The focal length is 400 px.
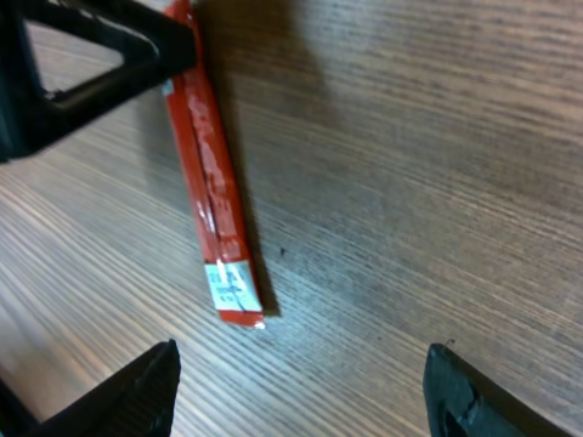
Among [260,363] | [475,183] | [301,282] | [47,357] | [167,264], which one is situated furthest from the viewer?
[47,357]

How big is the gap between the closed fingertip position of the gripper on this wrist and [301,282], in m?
0.081

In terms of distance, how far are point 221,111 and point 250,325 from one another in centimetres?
10.4

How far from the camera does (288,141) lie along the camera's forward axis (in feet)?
0.546

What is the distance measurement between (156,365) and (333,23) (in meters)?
0.130

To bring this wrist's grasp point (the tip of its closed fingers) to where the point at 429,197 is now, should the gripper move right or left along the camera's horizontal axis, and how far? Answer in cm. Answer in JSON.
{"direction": "right", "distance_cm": 4.7}

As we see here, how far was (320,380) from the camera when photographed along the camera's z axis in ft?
0.589

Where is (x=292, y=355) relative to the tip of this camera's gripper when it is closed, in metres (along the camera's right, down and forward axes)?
(-0.002, 0.030, 0.091)

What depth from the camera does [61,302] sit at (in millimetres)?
306

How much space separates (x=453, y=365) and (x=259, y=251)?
0.119m

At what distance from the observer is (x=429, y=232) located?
140mm

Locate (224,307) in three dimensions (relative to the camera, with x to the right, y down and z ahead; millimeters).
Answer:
(-33, 44, 196)

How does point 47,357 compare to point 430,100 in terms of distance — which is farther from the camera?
point 47,357

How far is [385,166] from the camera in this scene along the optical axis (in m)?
0.145

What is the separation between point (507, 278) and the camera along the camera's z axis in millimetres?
129

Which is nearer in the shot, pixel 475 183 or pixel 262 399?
pixel 475 183

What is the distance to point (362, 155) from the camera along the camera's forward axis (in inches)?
5.88

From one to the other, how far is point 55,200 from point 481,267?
28.0cm

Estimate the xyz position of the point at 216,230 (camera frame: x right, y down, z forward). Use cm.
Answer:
(-3.5, 0.5, 18.6)

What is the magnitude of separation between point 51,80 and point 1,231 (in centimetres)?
16.1

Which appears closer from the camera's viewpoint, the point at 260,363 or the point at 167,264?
the point at 260,363

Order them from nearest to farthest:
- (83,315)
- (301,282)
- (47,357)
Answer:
1. (301,282)
2. (83,315)
3. (47,357)

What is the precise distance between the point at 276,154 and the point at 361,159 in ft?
0.130

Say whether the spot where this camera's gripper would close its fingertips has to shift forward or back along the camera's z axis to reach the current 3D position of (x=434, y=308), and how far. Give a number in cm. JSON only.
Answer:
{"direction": "forward", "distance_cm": 4.9}

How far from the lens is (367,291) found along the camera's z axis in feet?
0.518

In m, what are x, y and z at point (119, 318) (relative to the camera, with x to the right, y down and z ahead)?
(-0.114, 0.067, 0.264)

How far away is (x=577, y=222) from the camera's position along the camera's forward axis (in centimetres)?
11.5
